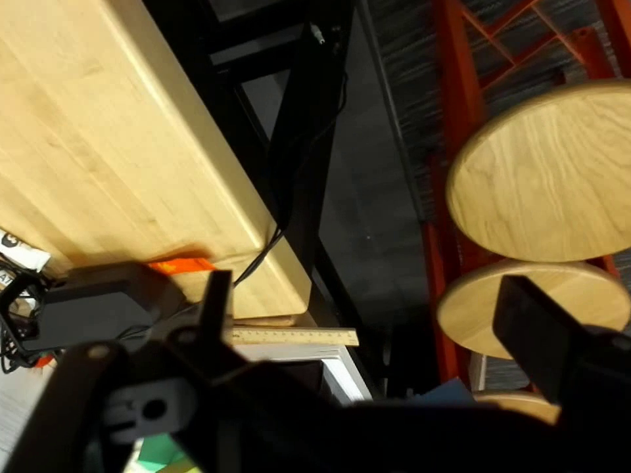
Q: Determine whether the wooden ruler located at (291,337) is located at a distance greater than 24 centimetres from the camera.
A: yep
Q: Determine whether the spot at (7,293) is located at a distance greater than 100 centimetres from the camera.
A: nope
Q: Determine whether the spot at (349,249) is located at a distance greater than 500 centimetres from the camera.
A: nope
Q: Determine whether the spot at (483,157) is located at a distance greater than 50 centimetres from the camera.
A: yep
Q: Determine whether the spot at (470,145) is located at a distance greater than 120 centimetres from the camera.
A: nope
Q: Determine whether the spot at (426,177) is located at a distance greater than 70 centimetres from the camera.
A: yep
